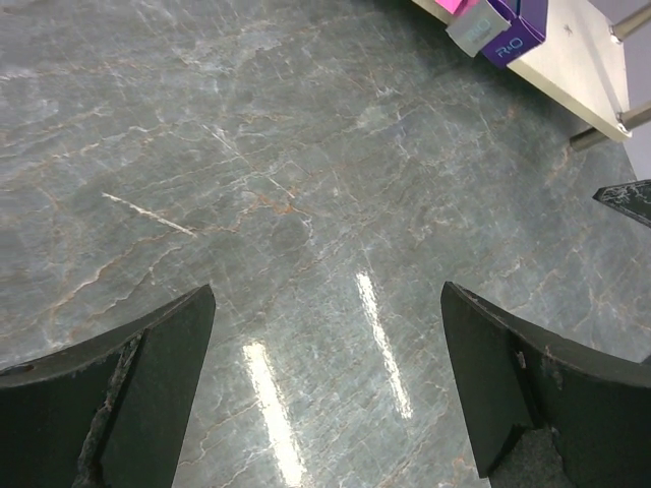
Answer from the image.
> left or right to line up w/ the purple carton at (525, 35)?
Should be right.
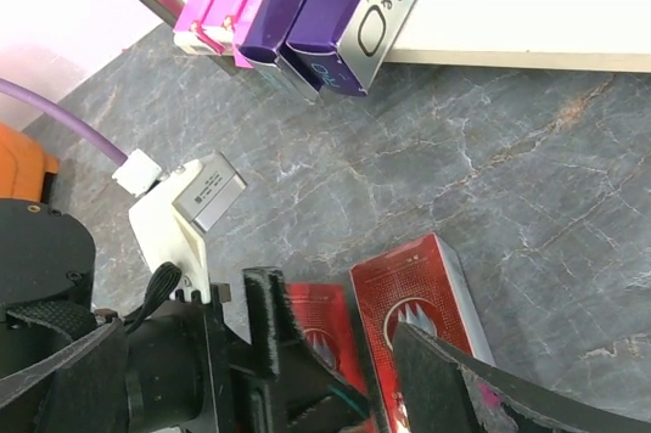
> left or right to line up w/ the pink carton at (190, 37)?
Should be left.
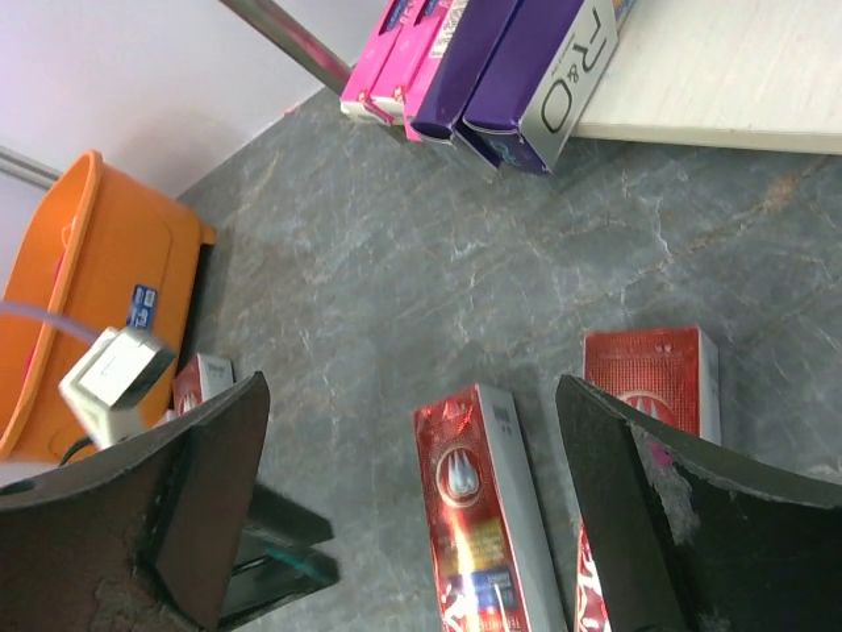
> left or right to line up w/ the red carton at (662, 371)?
Should be right.
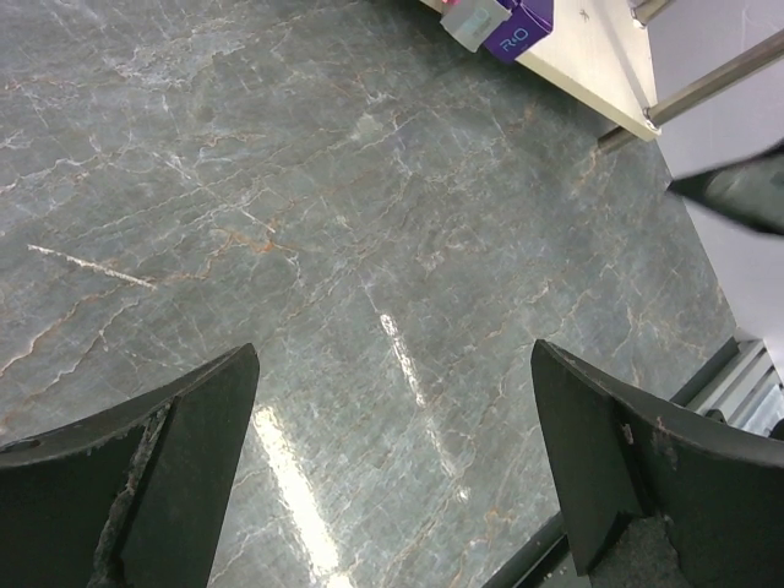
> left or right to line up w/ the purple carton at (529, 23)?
Should be right.
